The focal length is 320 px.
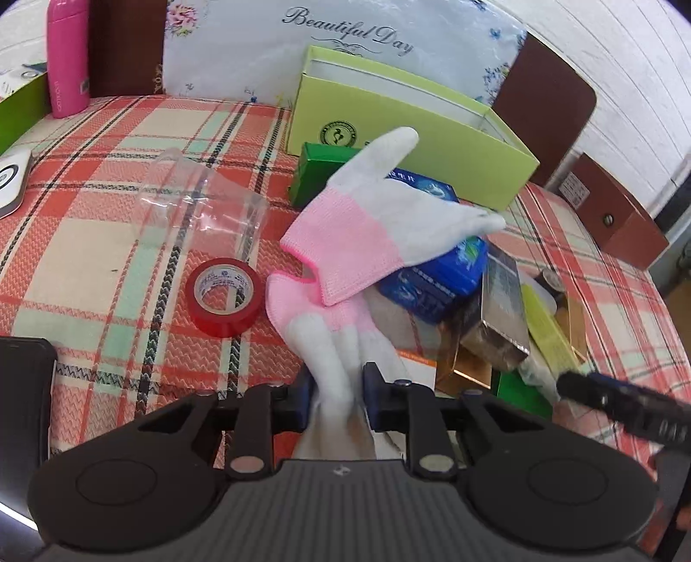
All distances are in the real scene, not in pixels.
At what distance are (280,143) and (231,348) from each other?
0.232m

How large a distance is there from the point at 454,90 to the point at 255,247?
37.9 cm

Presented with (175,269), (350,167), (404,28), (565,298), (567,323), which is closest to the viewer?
(175,269)

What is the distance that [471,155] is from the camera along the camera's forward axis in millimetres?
299

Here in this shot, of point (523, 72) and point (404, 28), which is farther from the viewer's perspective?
point (523, 72)

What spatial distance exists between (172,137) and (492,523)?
36.8 cm

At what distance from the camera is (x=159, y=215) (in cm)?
16.9

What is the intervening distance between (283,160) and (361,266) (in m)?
0.168

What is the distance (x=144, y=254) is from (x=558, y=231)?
0.529 metres

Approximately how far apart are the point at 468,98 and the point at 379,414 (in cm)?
46.0

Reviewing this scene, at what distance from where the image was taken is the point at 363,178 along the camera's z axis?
0.213 m

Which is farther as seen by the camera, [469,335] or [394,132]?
[394,132]

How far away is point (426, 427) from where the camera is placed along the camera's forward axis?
0.250 feet

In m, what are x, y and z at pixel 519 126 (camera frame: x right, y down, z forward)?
(0.298, -0.277, 0.424)

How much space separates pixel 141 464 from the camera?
0.052 meters

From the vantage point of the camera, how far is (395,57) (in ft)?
1.115

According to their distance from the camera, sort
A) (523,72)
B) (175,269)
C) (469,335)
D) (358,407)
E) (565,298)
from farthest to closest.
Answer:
(523,72) > (565,298) > (175,269) > (469,335) > (358,407)

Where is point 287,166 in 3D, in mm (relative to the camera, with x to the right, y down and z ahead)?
(-52, -121, 288)

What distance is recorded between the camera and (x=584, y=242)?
1.420 ft

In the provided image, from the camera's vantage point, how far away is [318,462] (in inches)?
2.41

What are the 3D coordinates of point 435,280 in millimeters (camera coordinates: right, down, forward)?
(60, -8, 199)

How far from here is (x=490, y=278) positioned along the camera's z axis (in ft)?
0.689

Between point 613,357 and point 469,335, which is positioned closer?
point 469,335
